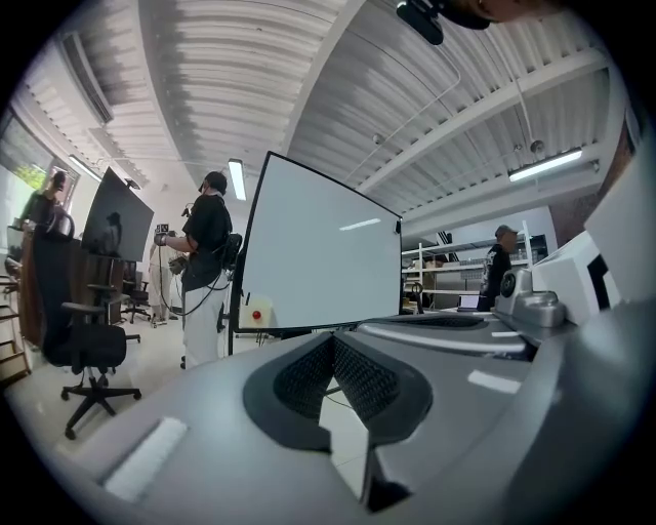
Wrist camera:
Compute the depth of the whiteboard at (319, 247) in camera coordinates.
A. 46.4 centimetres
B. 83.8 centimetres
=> B
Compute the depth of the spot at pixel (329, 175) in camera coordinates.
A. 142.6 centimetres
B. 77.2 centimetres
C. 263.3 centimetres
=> C
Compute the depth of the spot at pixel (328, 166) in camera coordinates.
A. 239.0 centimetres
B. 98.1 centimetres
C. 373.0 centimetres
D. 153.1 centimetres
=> A
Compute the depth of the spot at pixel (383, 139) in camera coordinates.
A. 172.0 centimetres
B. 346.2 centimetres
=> A
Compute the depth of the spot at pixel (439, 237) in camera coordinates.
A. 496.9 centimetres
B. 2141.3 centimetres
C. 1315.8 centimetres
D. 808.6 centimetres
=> A
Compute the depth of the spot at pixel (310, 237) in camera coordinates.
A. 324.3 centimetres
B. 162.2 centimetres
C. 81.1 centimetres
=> C
